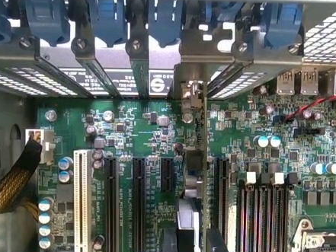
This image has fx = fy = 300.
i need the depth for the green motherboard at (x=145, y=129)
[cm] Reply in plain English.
I'd say 22 cm.

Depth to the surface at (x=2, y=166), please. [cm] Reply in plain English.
Close to 18 cm.

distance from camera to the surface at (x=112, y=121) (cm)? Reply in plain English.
The camera is 22 cm from the surface at (x=112, y=121).

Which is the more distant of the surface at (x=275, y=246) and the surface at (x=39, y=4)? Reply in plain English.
It would be the surface at (x=275, y=246).

